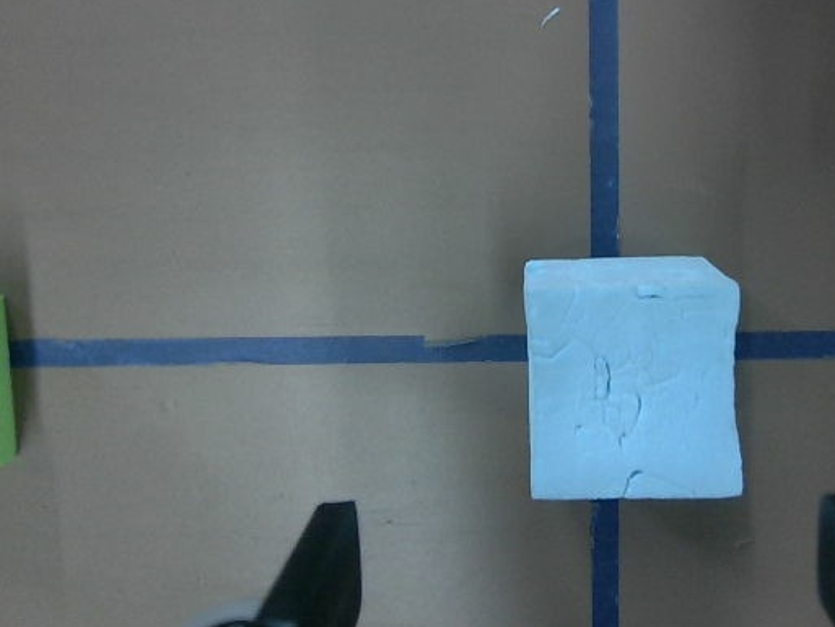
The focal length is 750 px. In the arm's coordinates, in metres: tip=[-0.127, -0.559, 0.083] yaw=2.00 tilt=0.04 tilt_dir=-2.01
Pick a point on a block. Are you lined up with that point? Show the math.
Block: at (630, 334)
Where the gripper would land: (575, 437)
Gap right in the image ≈ 0.015 m
Gap up in the image ≈ 0.028 m
Image right, in the arm's axes = (cos(yaw), sin(yaw)) = (cos(2.00), sin(2.00)) = (-0.416, 0.909)
Image up, in the arm's axes = (-sin(yaw), cos(yaw)) = (-0.909, -0.416)
Move = gap right × image right + gap up × image up = 0.015 × (-0.416, 0.909) + 0.028 × (-0.909, -0.416) = (-0.032, 0.002) m
New position = tip + move = (-0.127, -0.559) + (-0.032, 0.002) = (-0.159, -0.557) m
Distance to move = √((-0.032)² + 0.002²) = 0.032 m
Lined up (within 0.02 m)? 0.032 ≥ 0.02, so no
